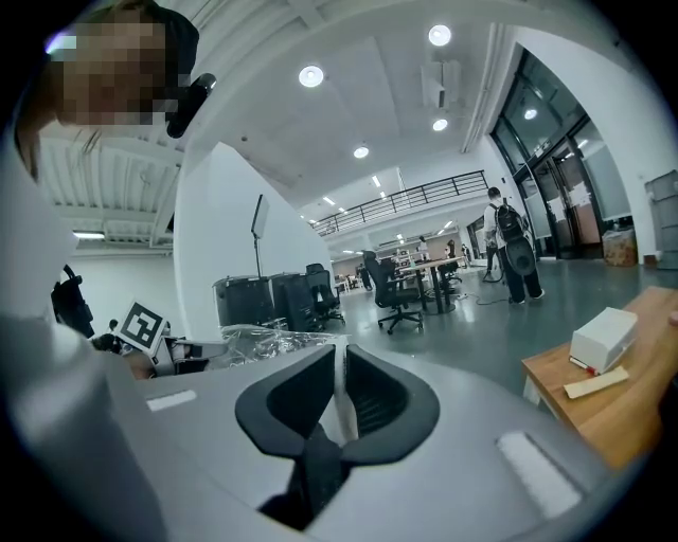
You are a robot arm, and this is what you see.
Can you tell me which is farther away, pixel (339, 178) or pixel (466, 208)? Pixel (339, 178).
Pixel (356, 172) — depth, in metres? 6.42m.
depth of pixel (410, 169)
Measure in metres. 5.64m.
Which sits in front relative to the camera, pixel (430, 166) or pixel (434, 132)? Pixel (434, 132).
